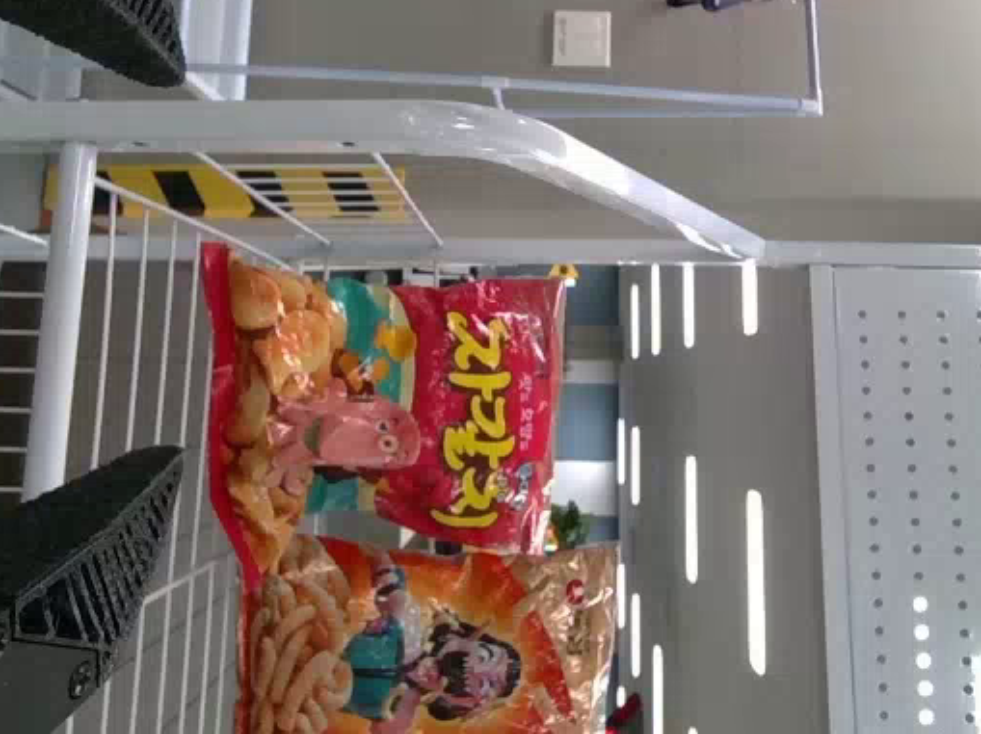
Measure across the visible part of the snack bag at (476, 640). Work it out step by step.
True size ~ 20.9 cm
Edge pixels: (240, 633), (611, 644)
Size in pixels = sqrt((611 - 240)**2 + (644 - 633)**2) = 371 px
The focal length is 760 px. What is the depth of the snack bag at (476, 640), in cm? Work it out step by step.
Distance from the camera = focal length * true size / size in pixels = 760 * 20.9 / 371 = 42.8 cm
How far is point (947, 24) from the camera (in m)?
1.508
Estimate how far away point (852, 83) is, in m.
1.514
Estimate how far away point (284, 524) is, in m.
0.385
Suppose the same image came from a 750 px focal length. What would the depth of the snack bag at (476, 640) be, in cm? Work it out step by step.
Distance from the camera = focal length * true size / size in pixels = 750 * 20.9 / 371 = 42.3 cm
